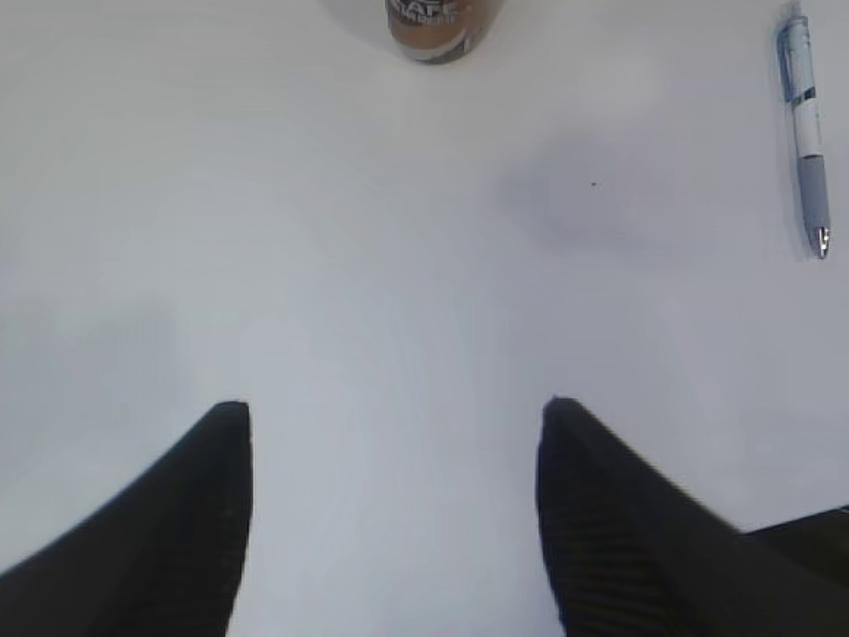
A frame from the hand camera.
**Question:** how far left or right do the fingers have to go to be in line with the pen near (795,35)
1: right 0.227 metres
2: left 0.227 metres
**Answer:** 1

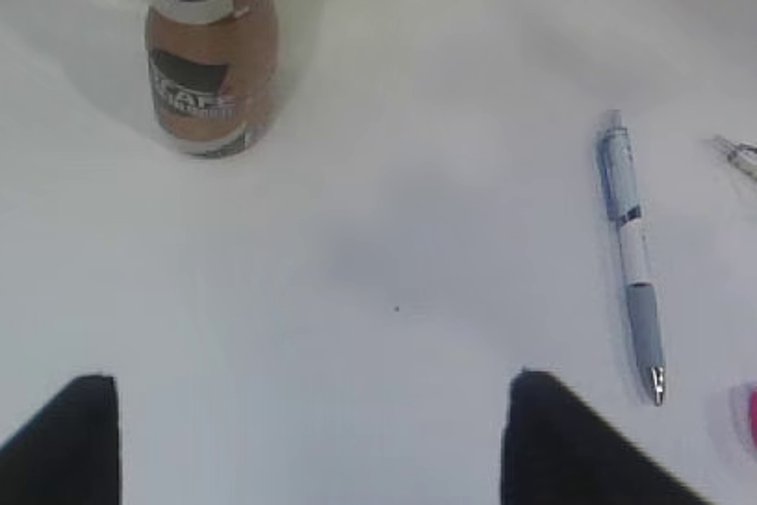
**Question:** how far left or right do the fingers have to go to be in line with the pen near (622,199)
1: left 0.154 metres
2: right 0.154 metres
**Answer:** 2

